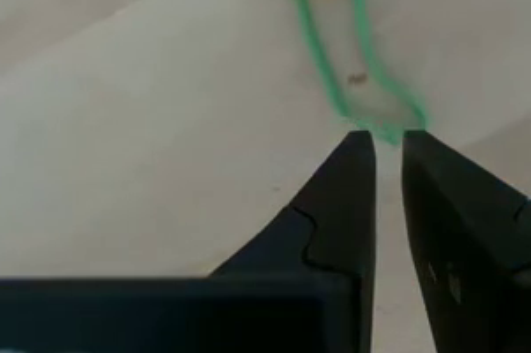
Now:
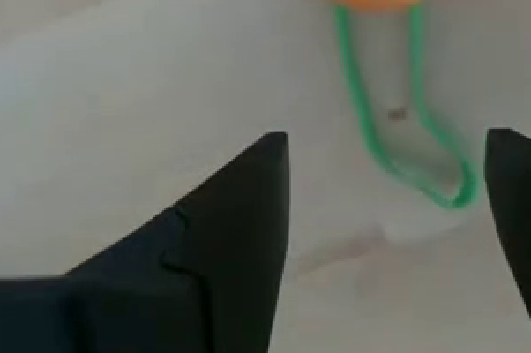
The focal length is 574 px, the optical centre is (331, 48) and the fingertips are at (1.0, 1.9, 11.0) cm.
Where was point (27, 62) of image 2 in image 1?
[51, 73]
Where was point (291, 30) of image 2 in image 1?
[262, 18]
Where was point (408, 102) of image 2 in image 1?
[365, 66]
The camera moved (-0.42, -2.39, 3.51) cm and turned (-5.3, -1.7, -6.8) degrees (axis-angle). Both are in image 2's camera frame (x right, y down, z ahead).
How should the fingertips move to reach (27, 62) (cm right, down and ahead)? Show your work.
Match in image 1: (51, 73)
Lens distortion: small
Corrected for the turn = (51, 73) rotated by (5.3, 1.7, 6.8) degrees = (73, -12)
Disparity in y = -12 - 62 = -74 px
Pixels from centre = -12 - 48 = -60 px
Depth = (focal length · move down - pixels from centre · move ahead) / disparity = (574 · (-2.39) - (-60) · 3.51) / (-74) = (-1371.86 - (-210.6)) / (-74) = -1161.26 / (-74) = 15.7 cm
Right of the camera = (x - centre x) · depth / focal length = (27 - 331) · 15.7 / 574 = -8.3 cm
Down from the camera = (y - centre y) · depth / focal length = (62 - 48) · 15.7 / 574 = 0.4 cm
Offset = (right, down, depth) - fingertips = (-8.3, 0.4, 15.7) - (1.0, 1.9, 11.0) = (-9.3, -1.5, 4.7) cm
If I closed now, would that point be between the fingertips? no
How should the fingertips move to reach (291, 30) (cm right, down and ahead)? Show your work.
Match in image 1: (262, 18)
Lens distortion: small
Corrected for the turn = (262, 18) rotated by (5.3, 1.7, 6.8) degrees = (286, -42)
Disparity in y = -42 - 30 = -72 px
Pixels from centre = -42 - 48 = -90 px
Depth = (focal length · move down - pixels from centre · move ahead) / disparity = (574 · (-2.39) - (-90) · 3.51) / (-72) = (-1371.86 - (-315.9)) / (-72) = -1055.96 / (-72) = 14.7 cm
Right of the camera = (x - centre x) · depth / focal length = (291 - 331) · 14.7 / 574 = -1.0 cm
Down from the camera = (y - centre y) · depth / focal length = (30 - 48) · 14.7 / 574 = -0.5 cm
Offset = (right, down, depth) - fingertips = (-1.0, -0.5, 14.7) - (1.0, 1.9, 11.0) = (-2.0, -2.4, 3.7) cm
If I closed now, would that point be between the fingertips? no
